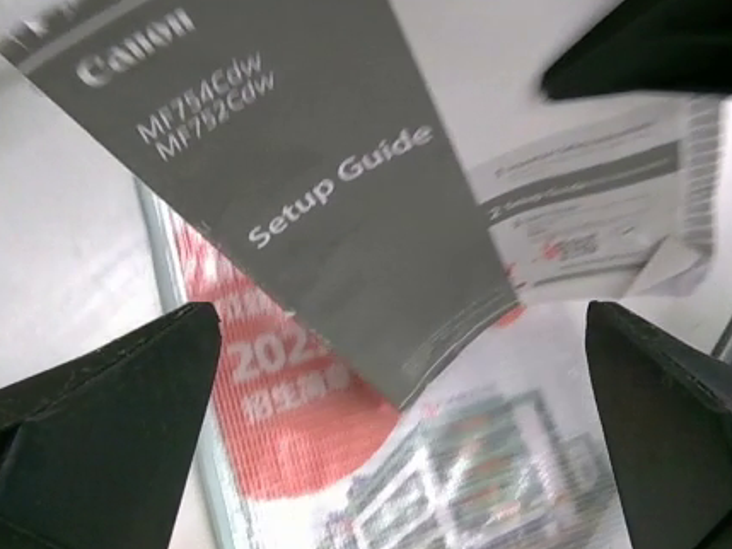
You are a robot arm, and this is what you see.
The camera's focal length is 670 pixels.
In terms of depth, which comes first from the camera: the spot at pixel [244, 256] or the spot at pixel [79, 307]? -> spot at pixel [244, 256]
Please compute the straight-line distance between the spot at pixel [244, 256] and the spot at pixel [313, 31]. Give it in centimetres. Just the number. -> 7.5
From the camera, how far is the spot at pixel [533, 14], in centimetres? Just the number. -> 20.5
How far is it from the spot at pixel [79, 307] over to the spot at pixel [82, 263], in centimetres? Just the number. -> 2.3
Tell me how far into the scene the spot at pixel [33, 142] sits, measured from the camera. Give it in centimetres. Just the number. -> 36.1
